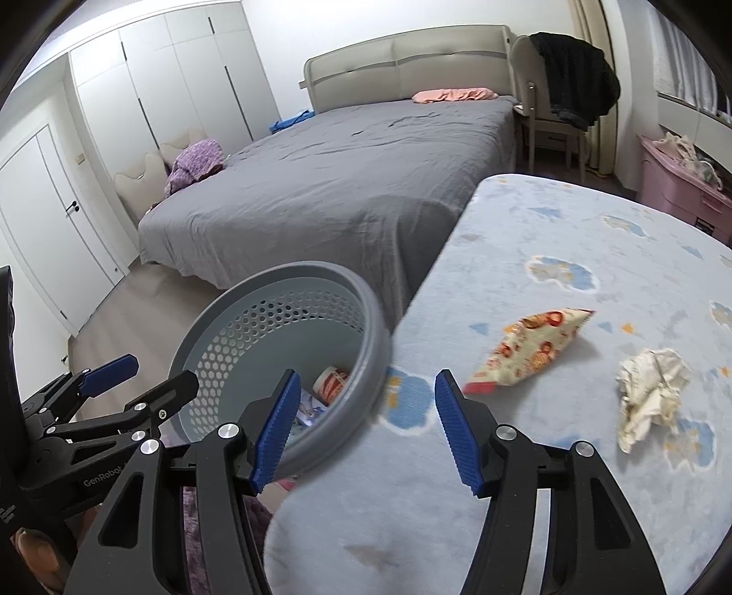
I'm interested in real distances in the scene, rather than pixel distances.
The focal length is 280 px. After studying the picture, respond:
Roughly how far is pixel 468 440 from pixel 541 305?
21.4 centimetres

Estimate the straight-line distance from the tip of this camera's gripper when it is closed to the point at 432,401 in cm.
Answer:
9.2

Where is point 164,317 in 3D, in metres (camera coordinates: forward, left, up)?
(1.245, 1.111, -0.030)

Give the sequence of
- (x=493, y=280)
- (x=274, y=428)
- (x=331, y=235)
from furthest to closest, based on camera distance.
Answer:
1. (x=331, y=235)
2. (x=493, y=280)
3. (x=274, y=428)

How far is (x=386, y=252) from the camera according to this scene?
0.401 m

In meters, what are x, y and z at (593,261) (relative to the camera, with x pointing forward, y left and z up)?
(0.254, -0.271, 0.061)

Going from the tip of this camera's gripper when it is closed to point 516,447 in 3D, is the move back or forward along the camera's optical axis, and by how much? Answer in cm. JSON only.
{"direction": "back", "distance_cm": 6.4}

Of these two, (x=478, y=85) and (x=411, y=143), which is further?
(x=478, y=85)

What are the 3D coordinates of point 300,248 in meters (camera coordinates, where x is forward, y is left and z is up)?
(0.496, 0.124, 0.117)

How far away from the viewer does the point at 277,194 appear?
539 millimetres

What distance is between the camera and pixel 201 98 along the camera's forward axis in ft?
5.508

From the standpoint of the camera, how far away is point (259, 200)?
558mm

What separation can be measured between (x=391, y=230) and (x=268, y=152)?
106.3 cm

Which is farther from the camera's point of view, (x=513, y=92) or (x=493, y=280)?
(x=513, y=92)

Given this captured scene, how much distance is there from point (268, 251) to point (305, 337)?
10.11 inches

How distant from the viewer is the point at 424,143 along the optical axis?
21.61 inches

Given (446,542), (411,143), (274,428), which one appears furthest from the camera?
(411,143)

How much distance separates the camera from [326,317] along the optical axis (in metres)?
0.379

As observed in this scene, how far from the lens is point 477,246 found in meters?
0.315

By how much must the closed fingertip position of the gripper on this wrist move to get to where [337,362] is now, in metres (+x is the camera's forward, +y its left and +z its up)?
(0.303, 0.048, -0.042)

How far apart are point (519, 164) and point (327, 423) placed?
1.654m

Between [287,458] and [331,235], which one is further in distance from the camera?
[331,235]

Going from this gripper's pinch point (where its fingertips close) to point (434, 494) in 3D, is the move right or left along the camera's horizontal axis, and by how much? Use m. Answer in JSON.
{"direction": "right", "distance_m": 0.042}

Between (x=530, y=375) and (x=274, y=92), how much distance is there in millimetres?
3484

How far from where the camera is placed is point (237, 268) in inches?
27.42

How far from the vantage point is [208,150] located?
1167mm

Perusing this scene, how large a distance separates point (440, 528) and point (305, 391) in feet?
1.121
